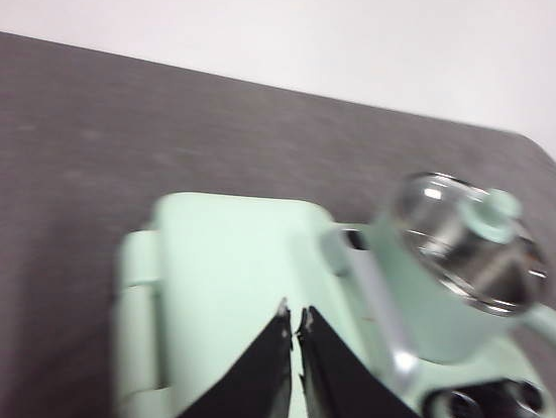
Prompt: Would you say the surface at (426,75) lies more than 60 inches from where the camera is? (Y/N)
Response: N.

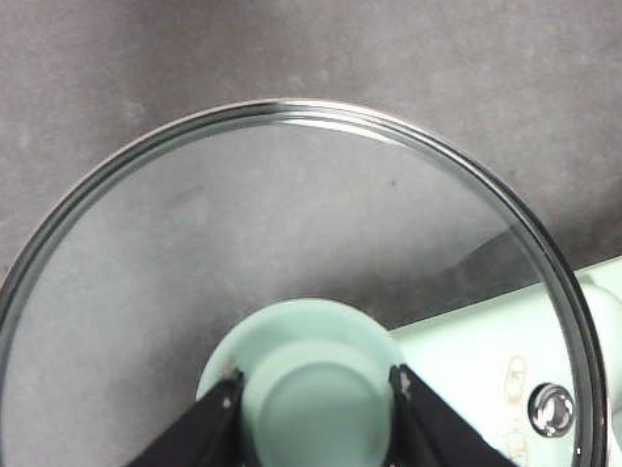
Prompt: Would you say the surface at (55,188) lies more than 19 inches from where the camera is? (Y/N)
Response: N.

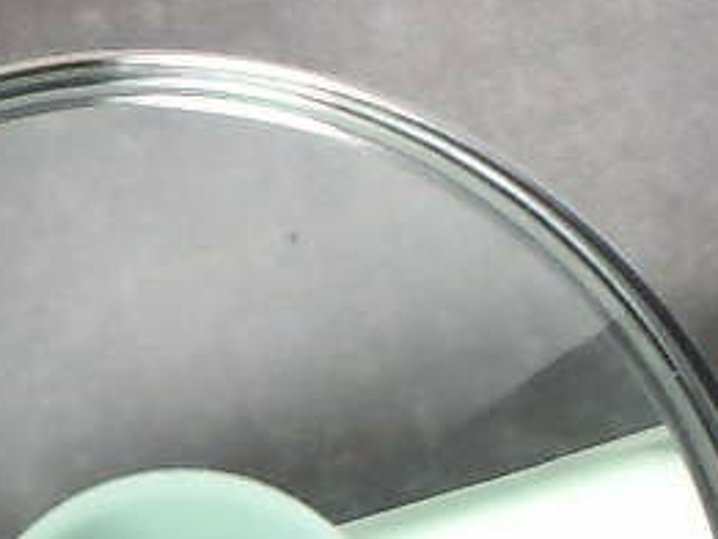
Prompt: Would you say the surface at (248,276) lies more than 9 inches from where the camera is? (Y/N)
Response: Y.

